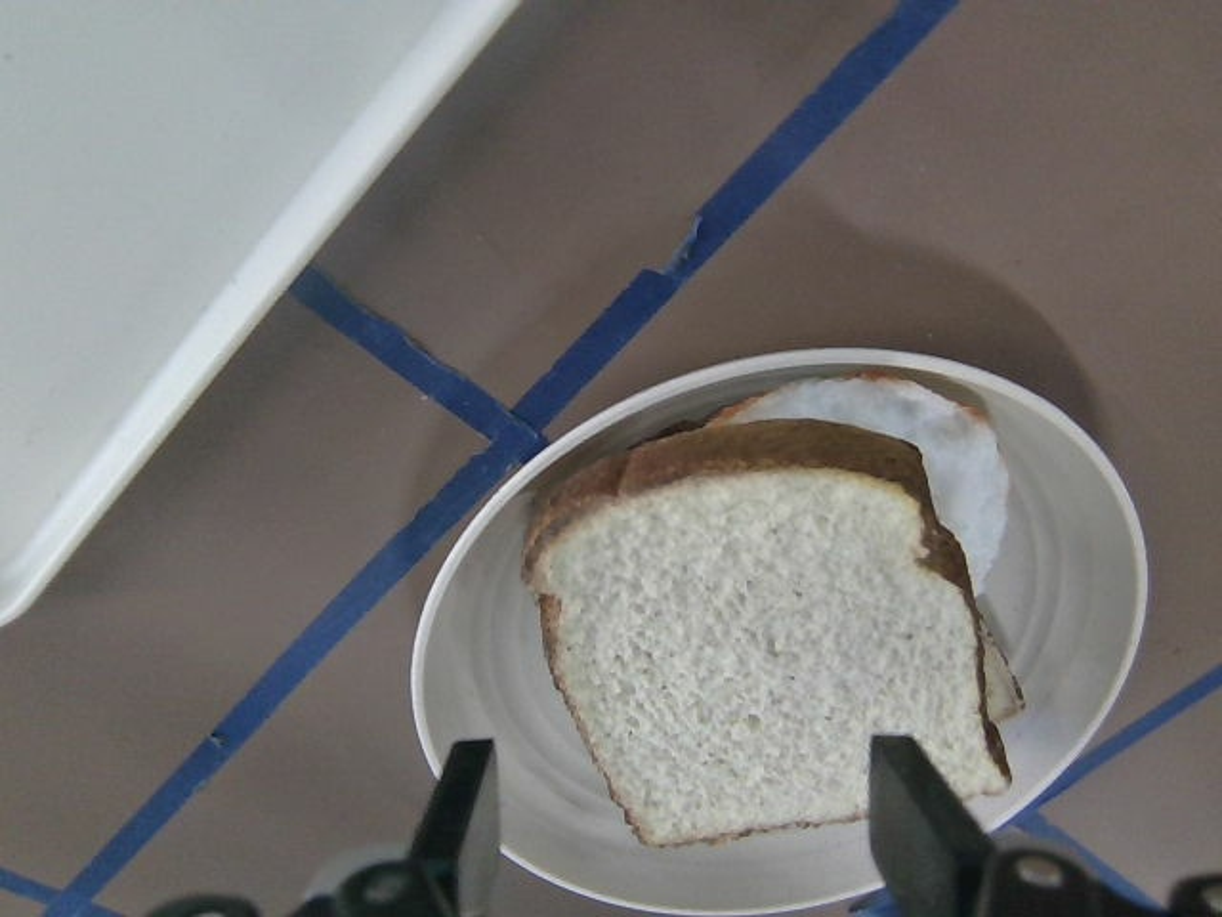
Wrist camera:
Compared to 80 millimeters, is the bread near 753,587 wider? True or false?
Answer:
true
Please tell me the depth of the bread near 753,587 as seen from the camera.
Answer:
about 197 millimeters
